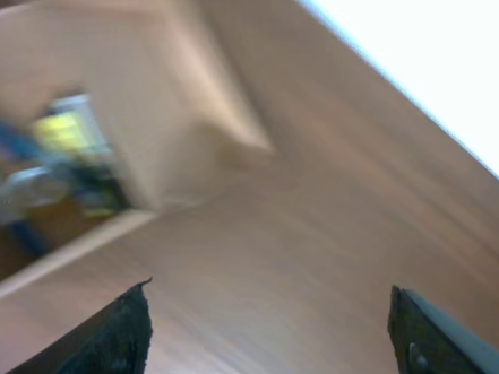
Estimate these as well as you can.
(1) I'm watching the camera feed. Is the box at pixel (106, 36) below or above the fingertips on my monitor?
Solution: Above
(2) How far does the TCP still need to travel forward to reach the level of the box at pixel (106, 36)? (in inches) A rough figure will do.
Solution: 14 in
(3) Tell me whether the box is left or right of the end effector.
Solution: Left
